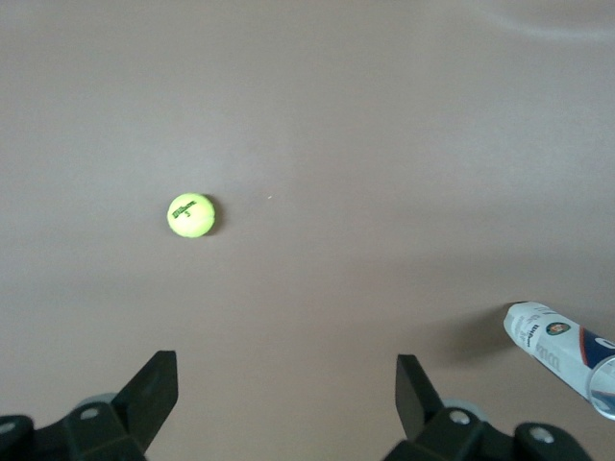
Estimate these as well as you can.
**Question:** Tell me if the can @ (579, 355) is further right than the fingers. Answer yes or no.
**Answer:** yes

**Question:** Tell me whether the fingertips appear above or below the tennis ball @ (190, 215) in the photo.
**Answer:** The fingertips appear below the tennis ball @ (190, 215) in the photo.

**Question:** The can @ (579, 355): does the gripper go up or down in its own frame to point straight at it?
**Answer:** Shift down.

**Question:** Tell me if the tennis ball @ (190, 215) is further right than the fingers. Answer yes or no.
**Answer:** no

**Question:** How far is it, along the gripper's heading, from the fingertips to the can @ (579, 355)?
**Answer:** It's 26.0 centimetres.

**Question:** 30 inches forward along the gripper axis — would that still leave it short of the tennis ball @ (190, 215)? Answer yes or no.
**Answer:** no

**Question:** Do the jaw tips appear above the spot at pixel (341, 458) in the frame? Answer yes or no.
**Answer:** Yes.

